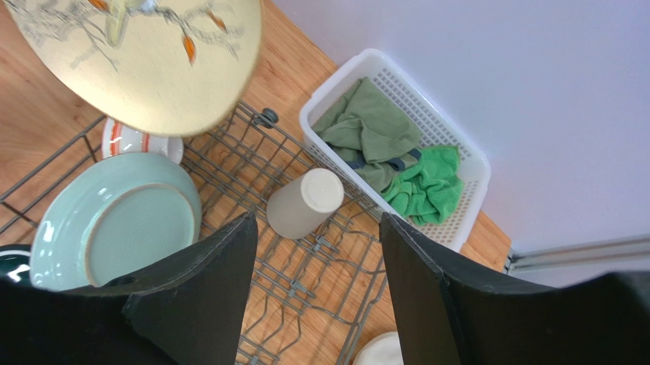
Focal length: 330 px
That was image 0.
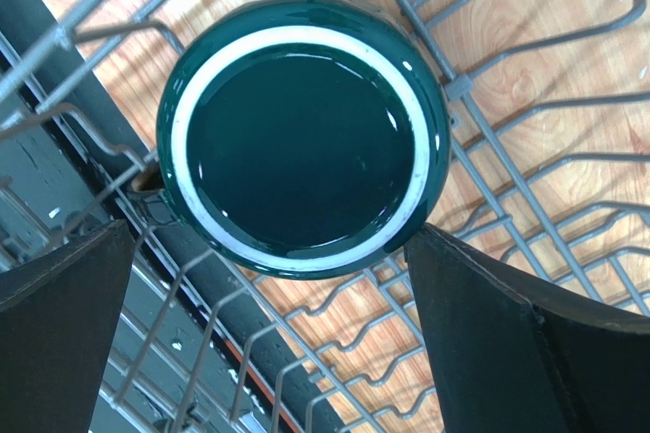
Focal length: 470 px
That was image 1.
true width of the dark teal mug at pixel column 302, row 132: 8.0 cm.
